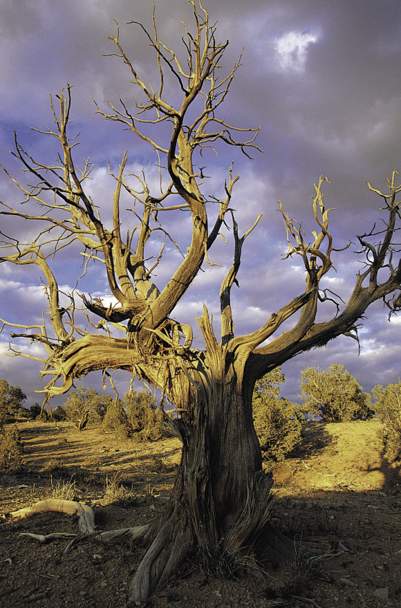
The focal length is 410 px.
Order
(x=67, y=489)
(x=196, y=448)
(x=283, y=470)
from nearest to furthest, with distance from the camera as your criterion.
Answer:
(x=196, y=448), (x=67, y=489), (x=283, y=470)

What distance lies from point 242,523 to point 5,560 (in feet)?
10.4

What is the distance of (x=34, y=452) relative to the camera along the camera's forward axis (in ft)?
62.0

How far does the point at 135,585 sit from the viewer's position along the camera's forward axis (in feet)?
16.4

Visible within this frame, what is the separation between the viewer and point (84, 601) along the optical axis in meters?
4.72

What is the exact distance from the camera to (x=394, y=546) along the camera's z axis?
6.88m

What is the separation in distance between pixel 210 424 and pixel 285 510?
440cm

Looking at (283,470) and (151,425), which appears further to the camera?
(151,425)

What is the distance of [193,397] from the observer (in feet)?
21.1

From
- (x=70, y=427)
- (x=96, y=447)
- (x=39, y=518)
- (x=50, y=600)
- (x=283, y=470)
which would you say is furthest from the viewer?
(x=70, y=427)

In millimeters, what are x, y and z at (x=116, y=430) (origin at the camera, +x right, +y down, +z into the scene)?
(-4858, 7283, 23855)

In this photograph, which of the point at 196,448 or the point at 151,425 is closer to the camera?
the point at 196,448

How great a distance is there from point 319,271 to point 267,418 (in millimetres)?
11259

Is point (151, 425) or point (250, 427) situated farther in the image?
point (151, 425)

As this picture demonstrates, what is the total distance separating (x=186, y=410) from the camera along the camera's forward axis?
6.12 meters

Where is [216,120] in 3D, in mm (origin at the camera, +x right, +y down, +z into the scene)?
(250, -2973, 6429)

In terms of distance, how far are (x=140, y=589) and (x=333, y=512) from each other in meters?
5.48

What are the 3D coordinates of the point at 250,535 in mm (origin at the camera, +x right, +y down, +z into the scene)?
(667, 3077, 5575)

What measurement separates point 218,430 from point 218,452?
0.30 metres

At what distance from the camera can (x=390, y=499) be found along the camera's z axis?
11.3m

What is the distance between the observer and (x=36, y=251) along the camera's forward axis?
7058mm

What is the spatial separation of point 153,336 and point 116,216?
2104 mm

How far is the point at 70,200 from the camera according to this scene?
6.32 metres
